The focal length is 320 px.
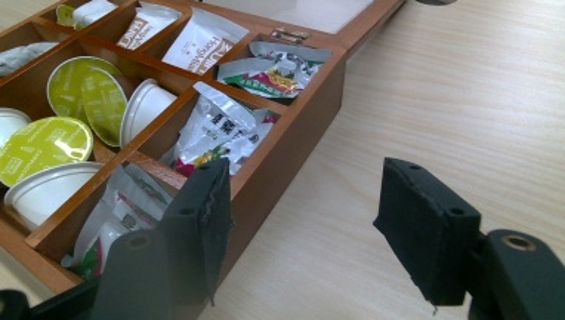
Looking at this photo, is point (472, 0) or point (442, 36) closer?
point (442, 36)

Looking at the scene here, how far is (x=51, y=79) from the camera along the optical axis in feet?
0.710

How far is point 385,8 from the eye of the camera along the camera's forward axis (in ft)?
0.870

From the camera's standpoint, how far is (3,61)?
0.225 meters

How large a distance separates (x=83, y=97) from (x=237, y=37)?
0.117 m

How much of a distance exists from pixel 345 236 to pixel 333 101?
0.091 metres

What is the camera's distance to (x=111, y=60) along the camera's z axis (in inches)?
9.24

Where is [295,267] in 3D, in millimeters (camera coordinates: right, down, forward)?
(7, 59, 176)

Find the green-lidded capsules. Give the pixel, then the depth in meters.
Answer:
(37,144), 0.189 meters

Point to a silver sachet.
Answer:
(216, 131)

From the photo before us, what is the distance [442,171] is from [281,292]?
0.127 meters

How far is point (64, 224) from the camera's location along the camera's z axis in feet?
0.479

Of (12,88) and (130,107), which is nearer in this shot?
(130,107)

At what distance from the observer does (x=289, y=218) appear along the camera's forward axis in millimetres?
194

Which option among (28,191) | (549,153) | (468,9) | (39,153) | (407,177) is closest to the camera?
(407,177)

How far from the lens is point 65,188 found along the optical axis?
162 mm

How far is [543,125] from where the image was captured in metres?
0.224

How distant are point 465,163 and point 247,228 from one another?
146mm

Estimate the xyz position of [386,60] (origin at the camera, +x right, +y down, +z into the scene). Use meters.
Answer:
(0.090, -0.086, 0.278)
